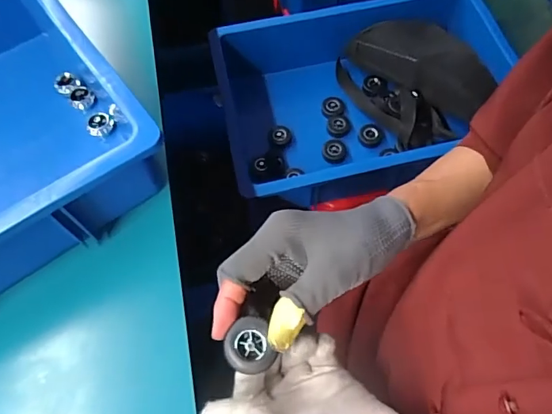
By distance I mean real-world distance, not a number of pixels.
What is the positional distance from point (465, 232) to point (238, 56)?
1.825 ft

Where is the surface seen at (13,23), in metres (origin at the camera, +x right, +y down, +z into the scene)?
(-0.287, -0.201, 0.494)

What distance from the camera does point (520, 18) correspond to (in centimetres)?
146.5

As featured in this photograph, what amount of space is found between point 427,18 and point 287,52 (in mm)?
239

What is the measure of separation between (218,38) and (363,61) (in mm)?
231

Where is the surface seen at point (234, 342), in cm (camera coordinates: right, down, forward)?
(-2.8, 9.2, 31.3)

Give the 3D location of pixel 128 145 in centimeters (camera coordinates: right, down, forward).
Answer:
(-11.2, -4.8, 34.6)

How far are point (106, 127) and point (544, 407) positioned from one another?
42.0 centimetres

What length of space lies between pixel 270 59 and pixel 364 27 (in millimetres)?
166

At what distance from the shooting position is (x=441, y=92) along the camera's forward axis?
67.6 cm

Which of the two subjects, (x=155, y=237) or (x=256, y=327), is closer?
(x=256, y=327)

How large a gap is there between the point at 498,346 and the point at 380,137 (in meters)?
0.492

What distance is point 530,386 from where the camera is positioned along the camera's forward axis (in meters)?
0.229

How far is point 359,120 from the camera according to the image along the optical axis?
0.732 metres

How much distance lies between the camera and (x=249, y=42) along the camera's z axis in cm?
72.9

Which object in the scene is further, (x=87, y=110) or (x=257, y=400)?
(x=87, y=110)

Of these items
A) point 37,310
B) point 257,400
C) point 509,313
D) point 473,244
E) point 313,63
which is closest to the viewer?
point 509,313

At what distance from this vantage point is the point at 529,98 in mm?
325

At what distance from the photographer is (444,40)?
717 millimetres

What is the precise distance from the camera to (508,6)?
1496mm

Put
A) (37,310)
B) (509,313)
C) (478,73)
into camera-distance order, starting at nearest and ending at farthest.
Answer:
1. (509,313)
2. (37,310)
3. (478,73)

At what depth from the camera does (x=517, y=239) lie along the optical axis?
0.840 feet

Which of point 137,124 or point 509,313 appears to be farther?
point 137,124
